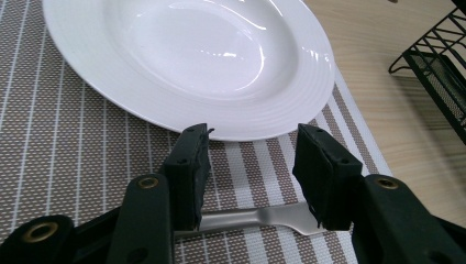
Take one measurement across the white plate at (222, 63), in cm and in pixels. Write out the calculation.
True size ≈ 17.9 cm
Edge pixels: (76, 70), (333, 70)
Size in the image = 333 − 76 = 257 px
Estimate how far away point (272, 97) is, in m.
0.17
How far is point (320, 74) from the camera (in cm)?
19.1
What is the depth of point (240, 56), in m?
0.21
